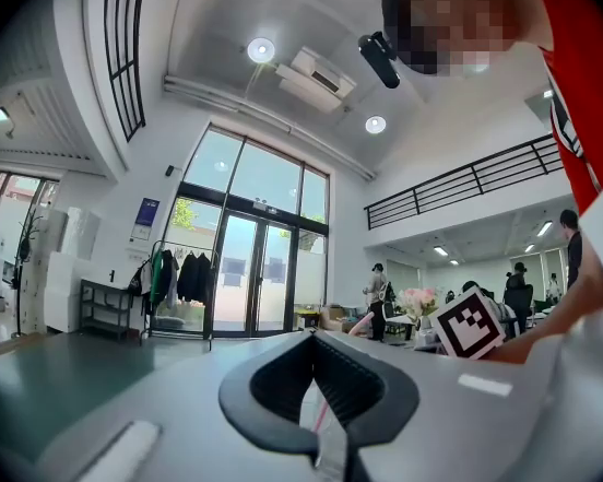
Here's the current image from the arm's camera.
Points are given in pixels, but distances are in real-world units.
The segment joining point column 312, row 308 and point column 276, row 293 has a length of 95 centimeters.
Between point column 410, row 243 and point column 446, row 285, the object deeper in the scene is point column 446, row 285.
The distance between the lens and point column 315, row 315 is 332 centimeters.
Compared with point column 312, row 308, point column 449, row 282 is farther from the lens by 168 centimeters.
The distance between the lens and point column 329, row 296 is 369 centimeters.
